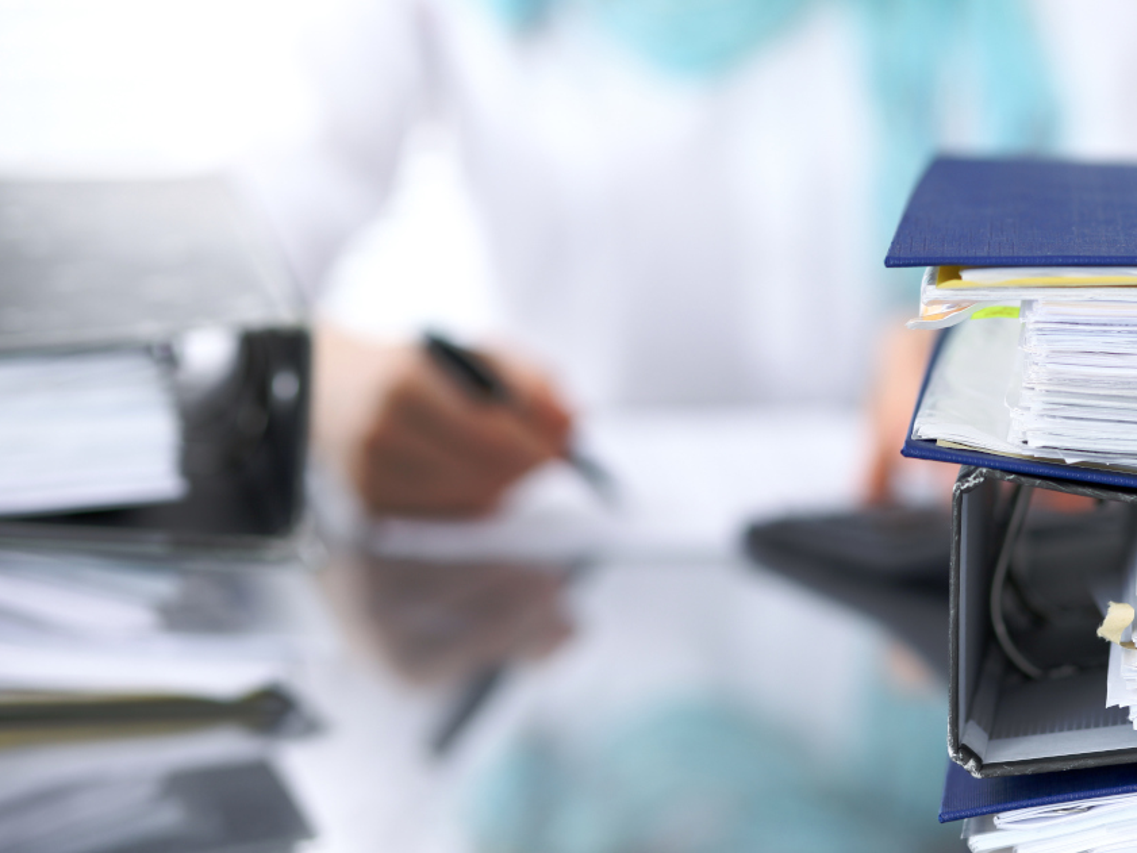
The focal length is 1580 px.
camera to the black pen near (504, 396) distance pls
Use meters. 0.789 meters
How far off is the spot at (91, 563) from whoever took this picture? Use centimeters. 47.8 centimeters
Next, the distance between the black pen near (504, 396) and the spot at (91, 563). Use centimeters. 32.4 centimeters
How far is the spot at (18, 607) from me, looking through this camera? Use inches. 18.4 inches
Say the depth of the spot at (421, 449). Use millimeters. 763 millimeters
